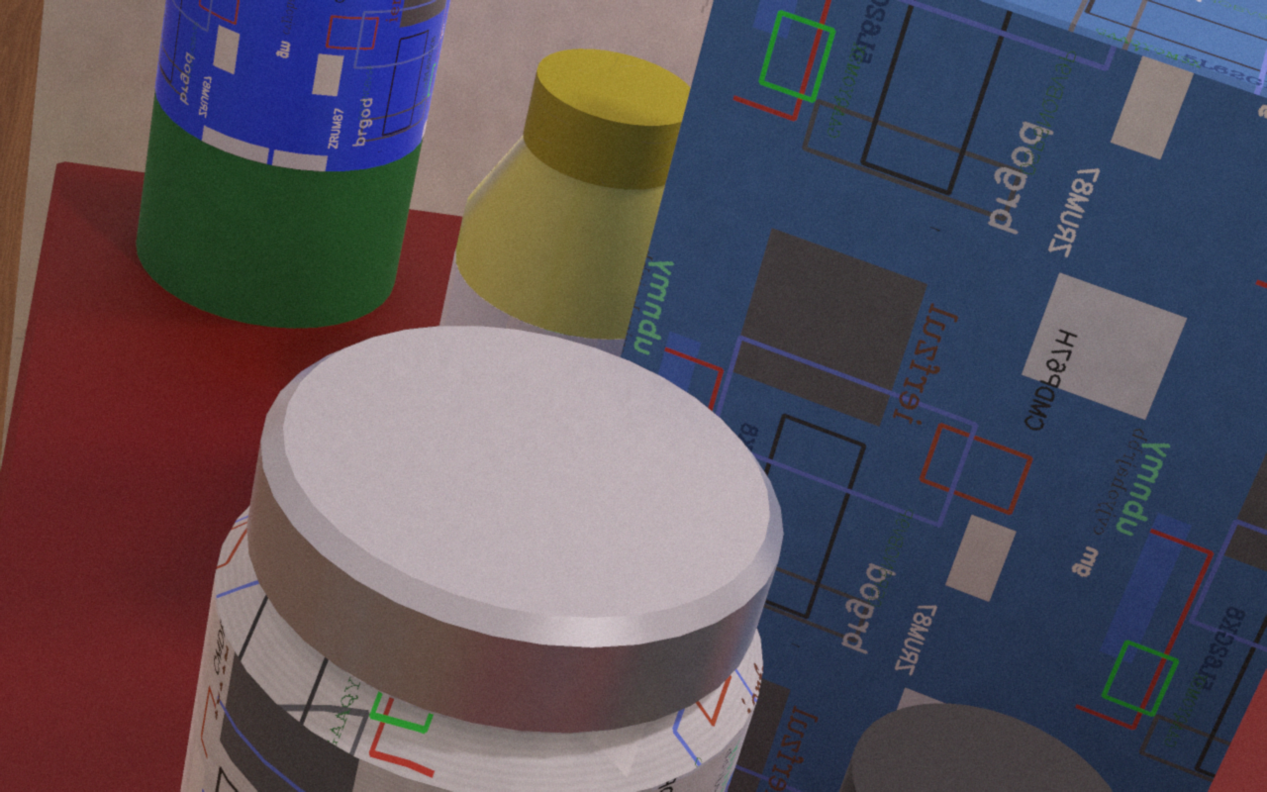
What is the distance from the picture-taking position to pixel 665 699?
0.751ft

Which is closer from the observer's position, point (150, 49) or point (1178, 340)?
point (1178, 340)

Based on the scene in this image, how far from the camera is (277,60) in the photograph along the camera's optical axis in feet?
1.55

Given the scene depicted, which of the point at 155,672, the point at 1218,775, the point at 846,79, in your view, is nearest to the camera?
the point at 846,79

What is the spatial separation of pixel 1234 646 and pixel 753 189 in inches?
3.69

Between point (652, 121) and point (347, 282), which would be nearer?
point (652, 121)

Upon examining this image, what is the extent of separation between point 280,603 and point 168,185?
0.29m

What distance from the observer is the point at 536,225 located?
0.41 metres

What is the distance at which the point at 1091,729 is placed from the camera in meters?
0.34

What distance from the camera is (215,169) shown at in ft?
1.61

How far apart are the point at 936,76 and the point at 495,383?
8.3 centimetres

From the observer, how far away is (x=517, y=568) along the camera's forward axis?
8.82 inches

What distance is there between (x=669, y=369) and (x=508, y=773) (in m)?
0.12

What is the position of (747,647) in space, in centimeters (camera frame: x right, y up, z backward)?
(1.2, -2.7, -24.2)

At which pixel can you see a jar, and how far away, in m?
(486, 579), 0.221 m

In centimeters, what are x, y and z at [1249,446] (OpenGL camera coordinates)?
(8.3, -0.7, -30.8)

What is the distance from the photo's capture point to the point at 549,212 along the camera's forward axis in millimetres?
412

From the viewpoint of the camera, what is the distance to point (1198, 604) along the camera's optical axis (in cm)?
32.2
